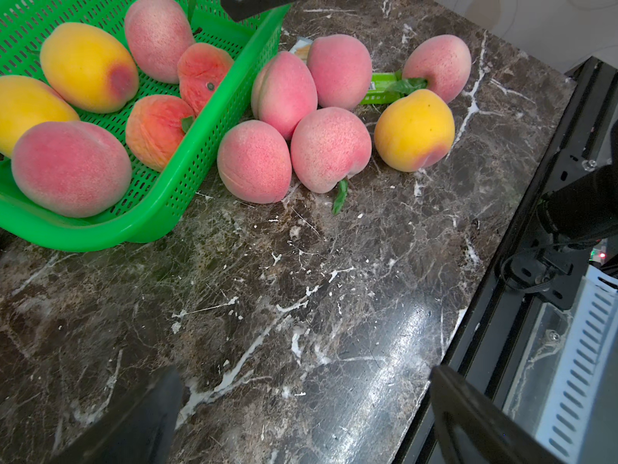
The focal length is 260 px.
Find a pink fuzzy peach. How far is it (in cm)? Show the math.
Location: (438, 62)
Edges: (415, 48), (467, 79)
Apparent size = √((467 − 415)² + (79 − 48)²) = 61 px
Actual size ≈ 7.2 cm
Depth = focal length × actual size ÷ apparent size = 260 × 7.2 ÷ 61 = 30.7 cm
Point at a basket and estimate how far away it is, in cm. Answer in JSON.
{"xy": [19, 26], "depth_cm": 26.6}
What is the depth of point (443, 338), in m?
0.262
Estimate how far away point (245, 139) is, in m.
0.239
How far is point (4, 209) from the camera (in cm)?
17.5
